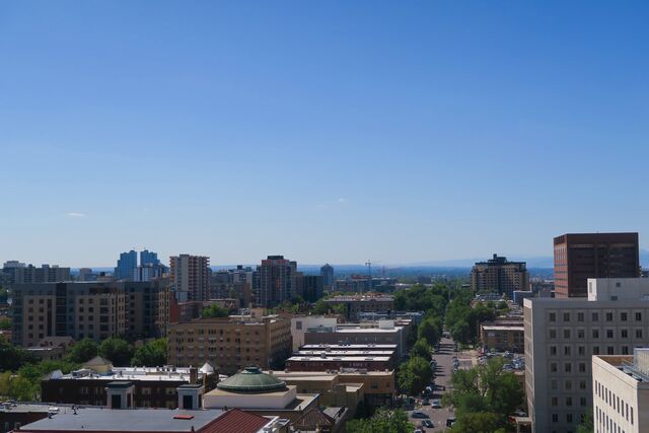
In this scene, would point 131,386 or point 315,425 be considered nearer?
point 131,386

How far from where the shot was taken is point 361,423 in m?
79.8

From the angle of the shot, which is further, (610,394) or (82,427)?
(610,394)

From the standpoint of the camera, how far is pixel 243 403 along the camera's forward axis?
68.3m

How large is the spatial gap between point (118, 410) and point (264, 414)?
21223mm

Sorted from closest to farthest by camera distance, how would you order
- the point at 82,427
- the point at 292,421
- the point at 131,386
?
the point at 82,427
the point at 131,386
the point at 292,421

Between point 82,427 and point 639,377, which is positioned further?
point 639,377

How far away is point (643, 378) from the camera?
168 ft

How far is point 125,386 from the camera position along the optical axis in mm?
49375

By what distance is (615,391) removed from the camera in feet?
182

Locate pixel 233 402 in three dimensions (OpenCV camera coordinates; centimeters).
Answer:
(-781, 1598, 6788)

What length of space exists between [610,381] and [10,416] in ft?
153

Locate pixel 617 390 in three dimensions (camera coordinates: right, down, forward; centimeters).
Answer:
(2036, 1214, 5488)

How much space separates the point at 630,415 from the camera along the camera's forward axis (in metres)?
50.9

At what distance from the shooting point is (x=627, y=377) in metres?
51.5

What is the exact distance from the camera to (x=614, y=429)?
56469 mm

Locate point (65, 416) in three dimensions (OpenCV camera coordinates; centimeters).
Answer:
(-1455, 1122, 4428)

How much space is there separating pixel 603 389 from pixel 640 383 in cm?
1214

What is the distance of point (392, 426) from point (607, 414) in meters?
23.8

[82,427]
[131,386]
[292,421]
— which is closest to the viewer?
[82,427]

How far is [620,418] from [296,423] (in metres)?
25.5

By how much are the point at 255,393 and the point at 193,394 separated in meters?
22.8

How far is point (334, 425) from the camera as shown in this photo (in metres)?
73.0
